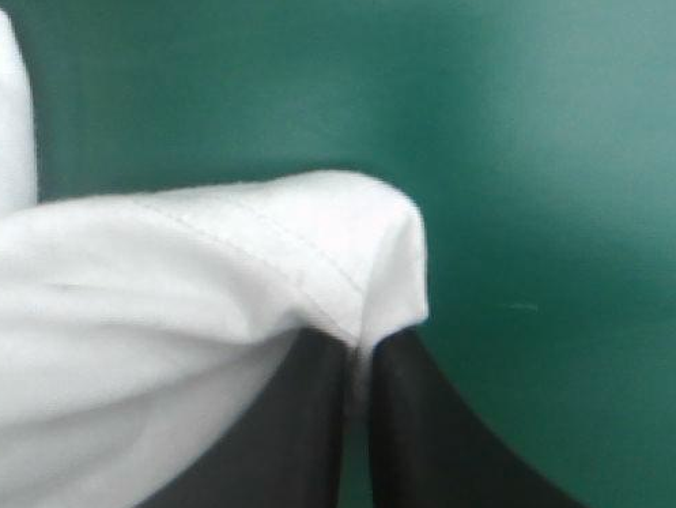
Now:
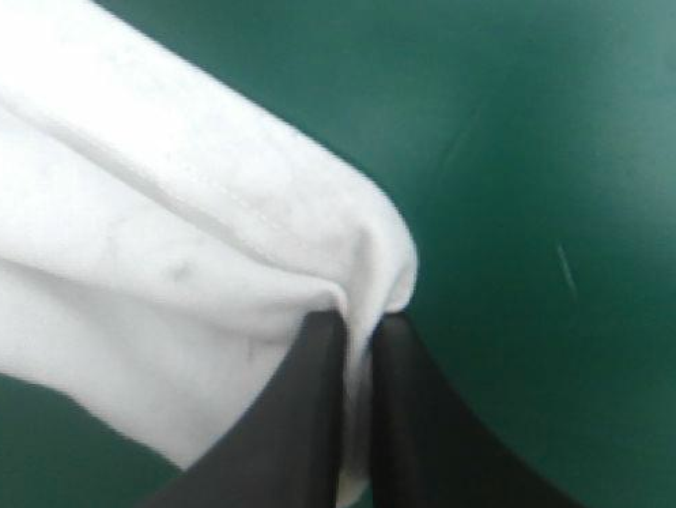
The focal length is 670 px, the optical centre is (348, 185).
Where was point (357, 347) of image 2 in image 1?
moved
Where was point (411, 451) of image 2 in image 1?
on the gripper
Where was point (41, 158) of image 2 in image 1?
out of view
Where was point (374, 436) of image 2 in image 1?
on the gripper
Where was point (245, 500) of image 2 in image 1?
on the gripper
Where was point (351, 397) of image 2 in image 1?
on the gripper
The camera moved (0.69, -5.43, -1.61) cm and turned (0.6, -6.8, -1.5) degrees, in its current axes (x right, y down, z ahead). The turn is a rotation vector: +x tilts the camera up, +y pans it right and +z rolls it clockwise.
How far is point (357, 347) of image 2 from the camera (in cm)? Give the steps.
In image 1: it moved, so can't triangulate
Depth by eye ≈ 11.1 cm
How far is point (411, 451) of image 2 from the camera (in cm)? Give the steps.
In image 1: it moves with the camera, so can't triangulate
Depth by eye ≈ 7.7 cm
